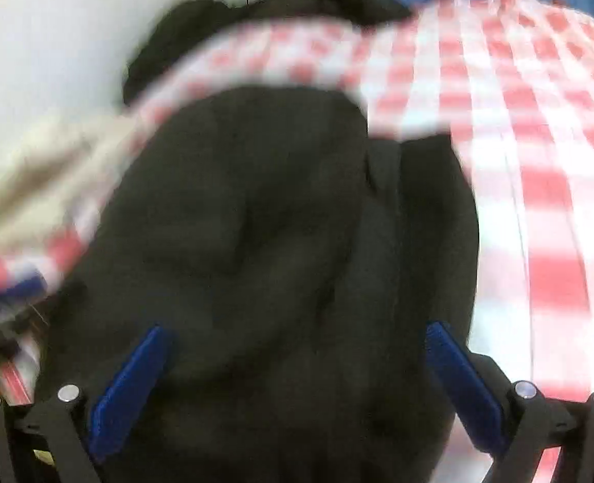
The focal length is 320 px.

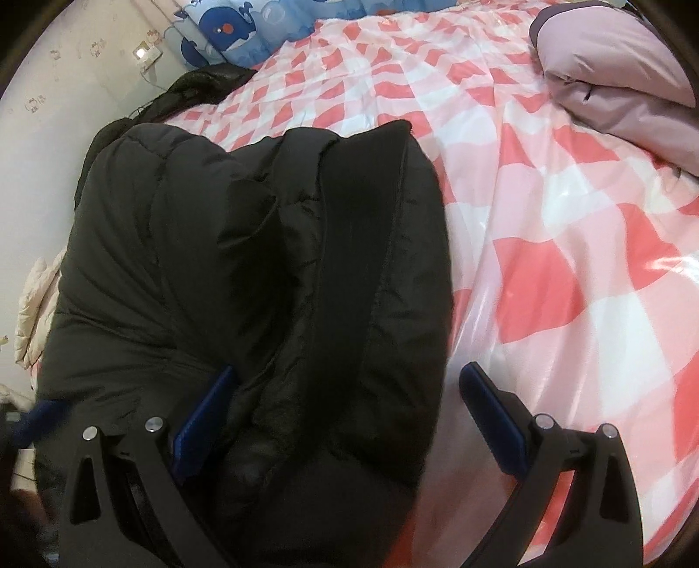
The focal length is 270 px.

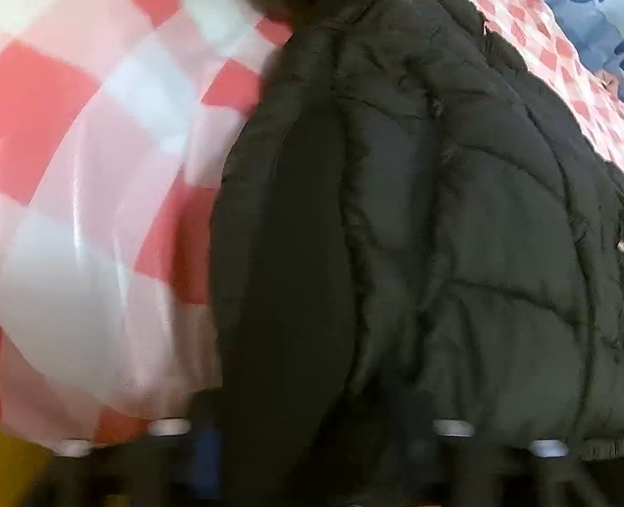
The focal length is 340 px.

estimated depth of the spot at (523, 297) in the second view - 12.0cm
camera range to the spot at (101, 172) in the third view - 12.1cm
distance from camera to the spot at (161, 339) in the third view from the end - 11.2cm
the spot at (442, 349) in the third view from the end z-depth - 9.8cm
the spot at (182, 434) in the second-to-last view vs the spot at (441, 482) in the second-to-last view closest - The spot at (182, 434) in the second-to-last view
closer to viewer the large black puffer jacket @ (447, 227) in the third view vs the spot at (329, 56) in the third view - The large black puffer jacket @ (447, 227) in the third view
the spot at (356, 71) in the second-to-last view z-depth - 40.3cm
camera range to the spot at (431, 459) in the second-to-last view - 10.8cm
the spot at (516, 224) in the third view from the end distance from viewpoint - 22.0cm
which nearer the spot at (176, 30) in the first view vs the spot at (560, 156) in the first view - The spot at (560, 156) in the first view
